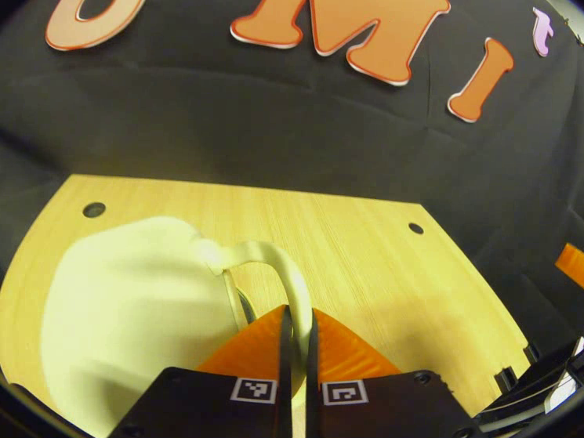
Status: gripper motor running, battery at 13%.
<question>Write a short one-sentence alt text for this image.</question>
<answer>A gripper with orange fingers grasps the handle of a pale pitcher-like container on a light wooden table in front of a dark cloth with orange letters.</answer>
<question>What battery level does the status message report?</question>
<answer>The status message reports a battery level of 13%.</answer>
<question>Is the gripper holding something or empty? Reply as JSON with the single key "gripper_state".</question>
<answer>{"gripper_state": "holding something"}</answer>
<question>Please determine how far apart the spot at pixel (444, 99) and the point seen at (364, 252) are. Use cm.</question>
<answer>I'd say 51.3 centimeters.</answer>
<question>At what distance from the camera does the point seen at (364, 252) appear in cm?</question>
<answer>Estimated at 58.8 centimeters.</answer>
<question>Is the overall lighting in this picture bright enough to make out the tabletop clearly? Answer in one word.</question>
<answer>Yes</answer>
